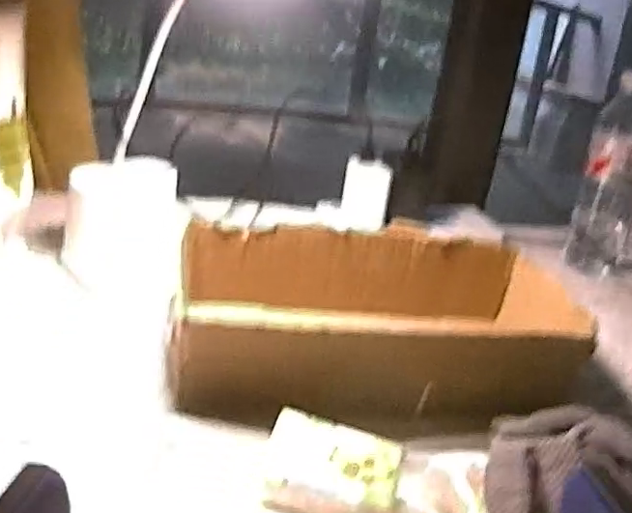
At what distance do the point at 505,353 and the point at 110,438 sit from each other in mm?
230

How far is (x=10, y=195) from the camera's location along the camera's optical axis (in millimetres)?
377

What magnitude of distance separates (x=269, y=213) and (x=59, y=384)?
1.029 feet

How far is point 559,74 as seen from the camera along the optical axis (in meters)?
2.24

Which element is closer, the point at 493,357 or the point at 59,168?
the point at 493,357

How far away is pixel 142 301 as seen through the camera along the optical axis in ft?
1.38

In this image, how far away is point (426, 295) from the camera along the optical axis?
45.4 centimetres

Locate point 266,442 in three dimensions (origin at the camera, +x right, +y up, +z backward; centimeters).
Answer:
(-2.7, -10.2, -31.2)

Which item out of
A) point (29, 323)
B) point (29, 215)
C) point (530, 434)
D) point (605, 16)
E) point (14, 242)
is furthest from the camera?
point (605, 16)

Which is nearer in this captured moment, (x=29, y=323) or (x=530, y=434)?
(x=530, y=434)

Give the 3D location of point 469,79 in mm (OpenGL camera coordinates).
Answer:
(178, 208, -655)

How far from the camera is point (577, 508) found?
99 mm

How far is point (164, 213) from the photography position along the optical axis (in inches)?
18.56

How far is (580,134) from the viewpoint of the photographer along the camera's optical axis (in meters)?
2.25

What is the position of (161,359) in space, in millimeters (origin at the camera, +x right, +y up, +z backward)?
(-98, -65, -363)

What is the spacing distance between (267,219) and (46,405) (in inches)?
12.52

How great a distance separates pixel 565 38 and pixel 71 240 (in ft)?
7.62

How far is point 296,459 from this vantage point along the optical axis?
26.2cm

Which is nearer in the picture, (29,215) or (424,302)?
(424,302)

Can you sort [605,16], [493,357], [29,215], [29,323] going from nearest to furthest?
[493,357]
[29,323]
[29,215]
[605,16]

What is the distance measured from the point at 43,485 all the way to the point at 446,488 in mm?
229

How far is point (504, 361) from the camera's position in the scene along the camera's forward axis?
13.32 inches

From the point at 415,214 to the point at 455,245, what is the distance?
0.13m
